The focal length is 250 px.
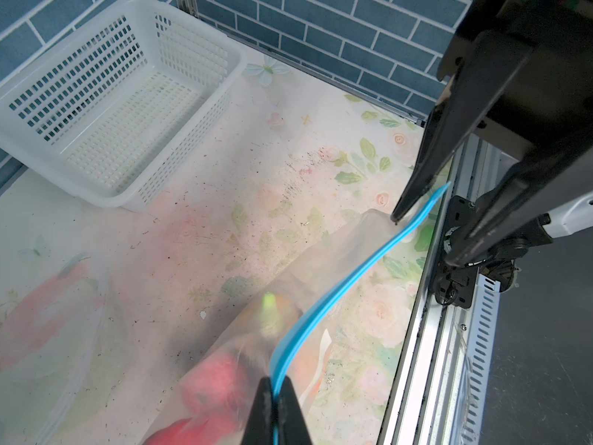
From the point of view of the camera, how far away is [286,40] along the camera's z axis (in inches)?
25.51

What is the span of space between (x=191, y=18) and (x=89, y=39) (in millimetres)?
174

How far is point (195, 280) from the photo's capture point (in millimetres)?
386

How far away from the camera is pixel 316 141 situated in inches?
21.13

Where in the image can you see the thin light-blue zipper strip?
(350, 277)

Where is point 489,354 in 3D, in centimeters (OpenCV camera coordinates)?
(31.3, 20.3, 42.3)

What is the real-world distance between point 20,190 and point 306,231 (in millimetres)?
501

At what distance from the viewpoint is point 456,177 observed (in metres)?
0.560

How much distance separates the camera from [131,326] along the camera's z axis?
1.128ft

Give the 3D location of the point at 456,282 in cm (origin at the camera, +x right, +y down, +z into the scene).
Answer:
(27.1, 9.8, 44.8)

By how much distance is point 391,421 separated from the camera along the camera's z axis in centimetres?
36.0

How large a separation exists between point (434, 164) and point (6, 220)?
0.599 meters

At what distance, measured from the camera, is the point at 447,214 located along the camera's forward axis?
511 mm

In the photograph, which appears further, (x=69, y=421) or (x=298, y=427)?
(x=69, y=421)

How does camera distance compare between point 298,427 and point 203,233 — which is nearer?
point 298,427

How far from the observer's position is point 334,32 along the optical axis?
0.597 m

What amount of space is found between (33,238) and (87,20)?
0.384m

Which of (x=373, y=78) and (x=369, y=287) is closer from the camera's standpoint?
(x=369, y=287)
